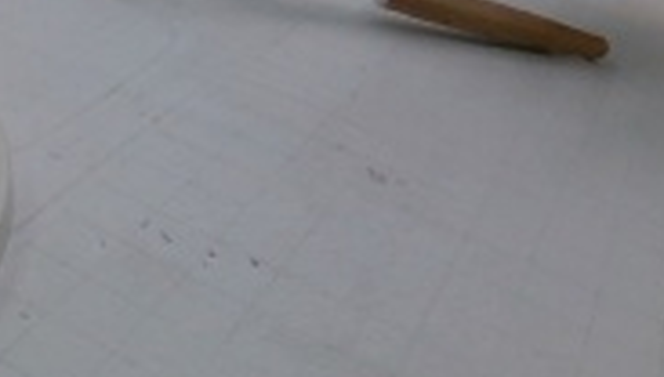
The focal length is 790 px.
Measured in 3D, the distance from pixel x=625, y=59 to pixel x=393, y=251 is 0.249m.
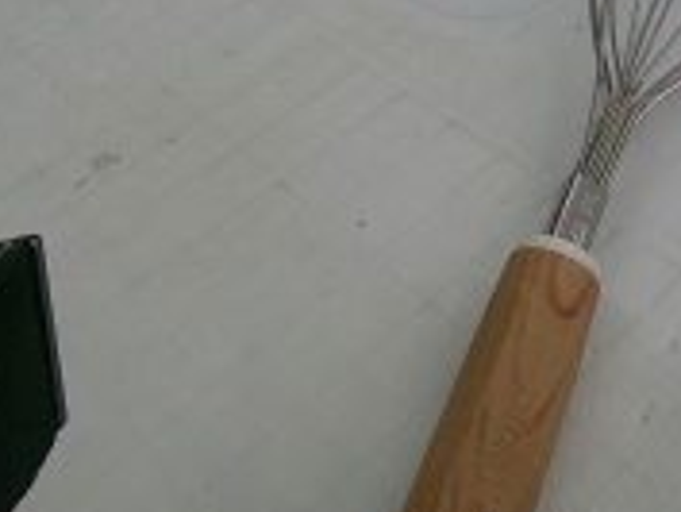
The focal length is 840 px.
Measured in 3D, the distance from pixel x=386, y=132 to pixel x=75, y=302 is 0.097m.
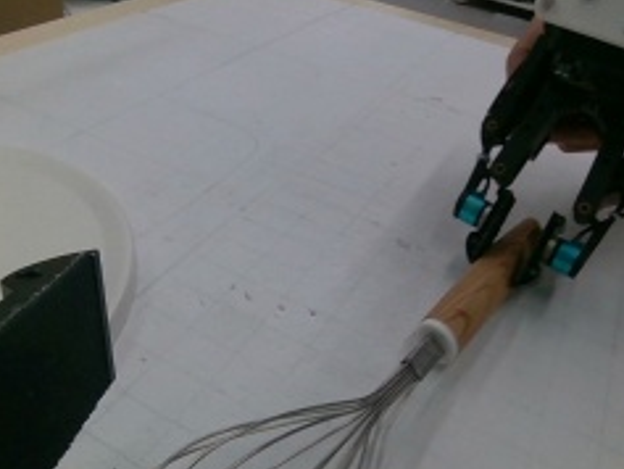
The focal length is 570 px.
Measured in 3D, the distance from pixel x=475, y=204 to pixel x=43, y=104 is 0.287m.
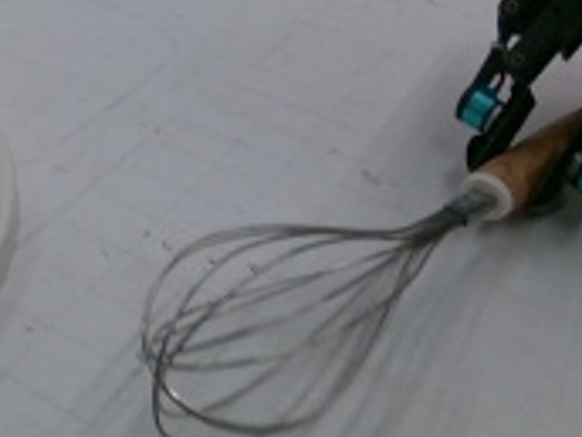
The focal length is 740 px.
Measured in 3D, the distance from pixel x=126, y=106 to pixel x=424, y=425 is 0.181m.
